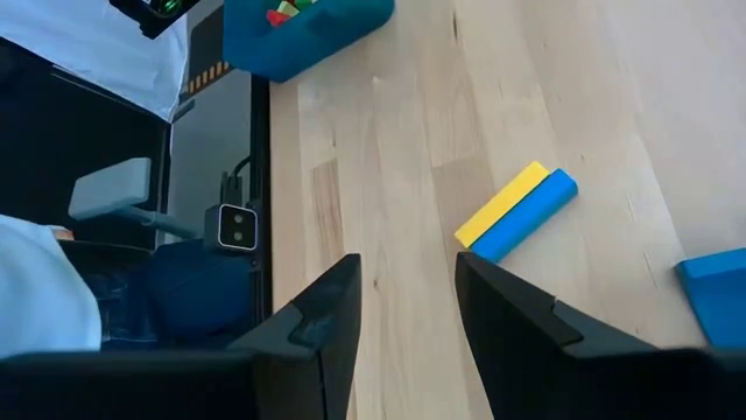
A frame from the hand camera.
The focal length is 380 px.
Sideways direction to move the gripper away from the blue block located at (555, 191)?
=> Left.
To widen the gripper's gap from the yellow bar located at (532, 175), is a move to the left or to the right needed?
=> Left.
